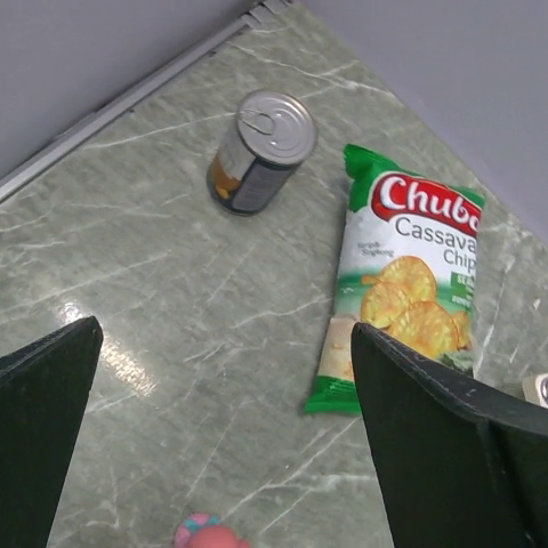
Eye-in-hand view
how far is the dark metal can off the gripper centerline, left or right? Use m.
Answer: right: 0.026
left or right of the gripper, the pink toy?
Answer: left
From the fingertips, how far forward (along the gripper axis) is the chip bag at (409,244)? Use m. Digits only.
Answer: 0.210
How far forward must the end effector still travel before its fingertips come level with the dark metal can? Use m. Digits only.
Answer: 0.247
left or right to line up w/ the chip bag?
Answer: right
